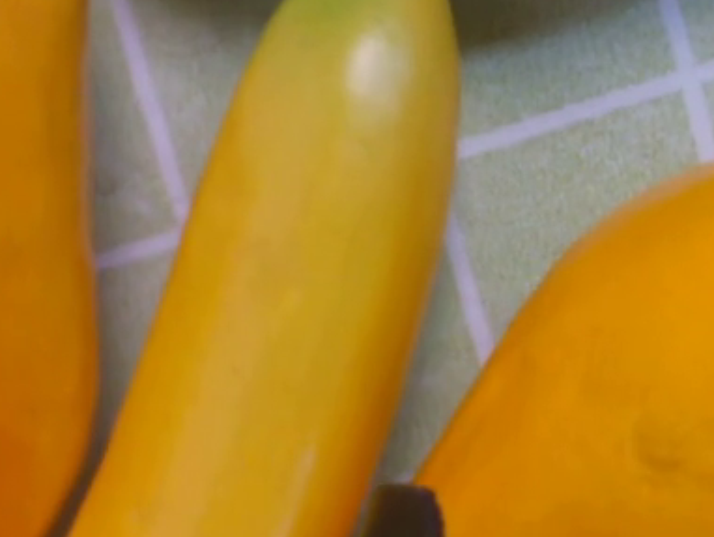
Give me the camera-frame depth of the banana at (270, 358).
0.147 metres.

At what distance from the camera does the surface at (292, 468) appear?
0.147 metres.

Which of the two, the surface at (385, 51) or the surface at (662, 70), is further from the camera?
The surface at (662, 70).

